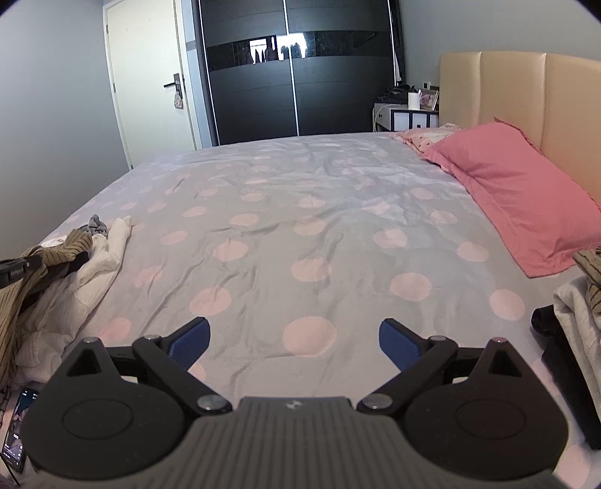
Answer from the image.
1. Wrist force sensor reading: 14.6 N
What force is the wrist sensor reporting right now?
14.6 N
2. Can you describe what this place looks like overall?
This is a bedroom with grey walls, seen across a large bed with a grey sheet covered in pink dots. Clothes lie on both sides of the bed, and there is a pink pillow near a cream padded headboard. A white door and a dark wardrobe stand at the back.
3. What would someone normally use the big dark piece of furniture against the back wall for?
Storing clothes
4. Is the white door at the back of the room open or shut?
The white door is shut.
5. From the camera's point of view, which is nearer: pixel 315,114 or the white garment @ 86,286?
The white garment @ 86,286
